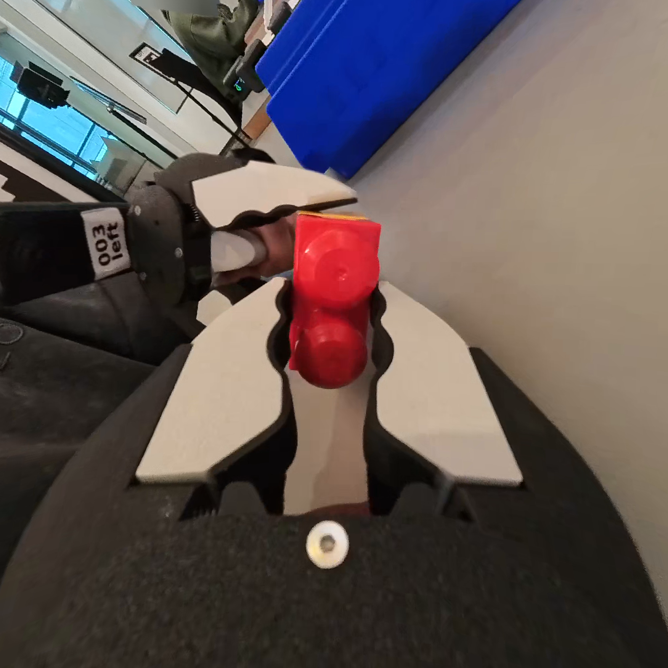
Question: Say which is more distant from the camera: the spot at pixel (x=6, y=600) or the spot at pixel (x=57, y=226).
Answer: the spot at pixel (x=57, y=226)

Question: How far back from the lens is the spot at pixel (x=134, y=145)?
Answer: 394.3 cm

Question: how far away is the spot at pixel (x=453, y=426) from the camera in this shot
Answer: 7.3 cm

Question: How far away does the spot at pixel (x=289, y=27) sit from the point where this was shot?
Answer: 37.2 cm

